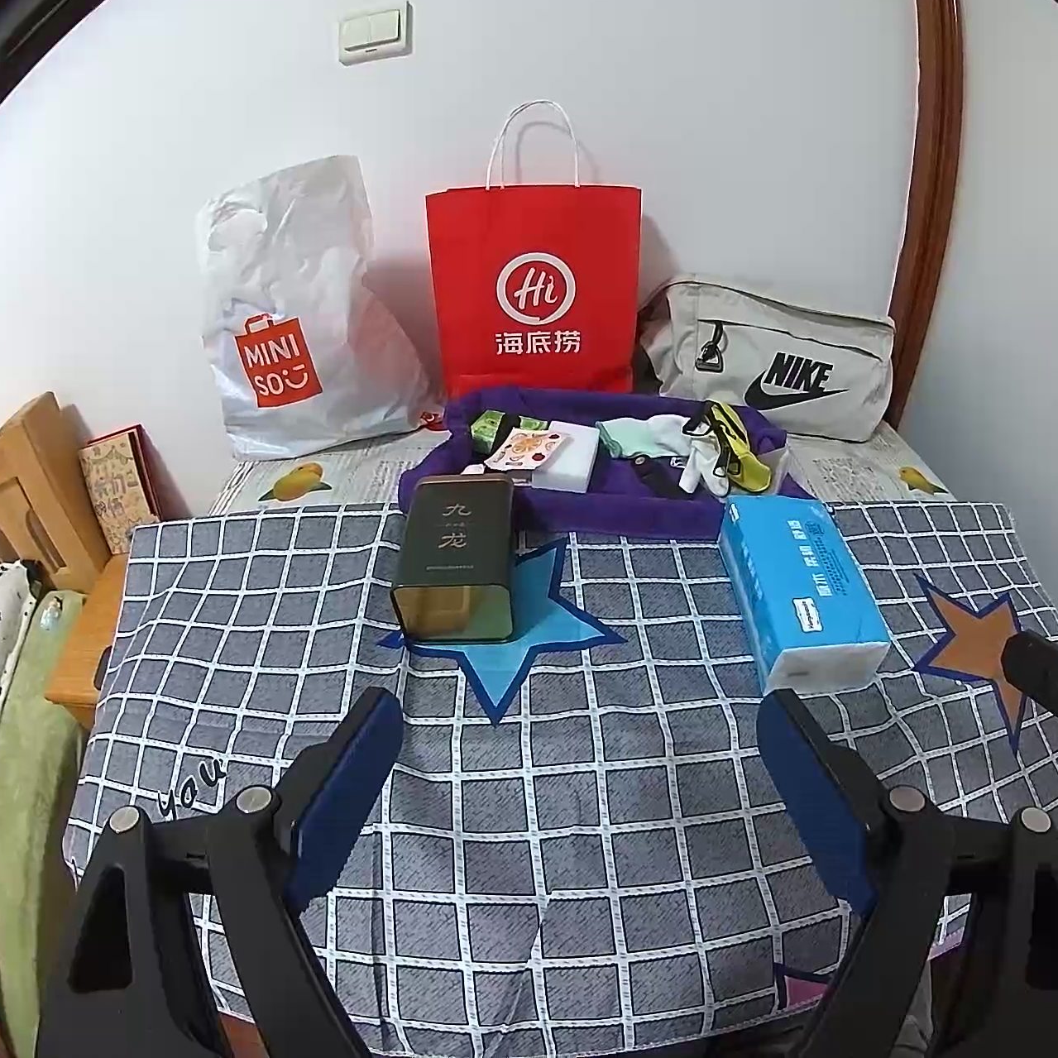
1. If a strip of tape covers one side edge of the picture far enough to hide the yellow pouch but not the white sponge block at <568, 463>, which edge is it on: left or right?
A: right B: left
A
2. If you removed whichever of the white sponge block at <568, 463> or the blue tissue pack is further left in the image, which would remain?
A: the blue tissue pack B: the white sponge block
A
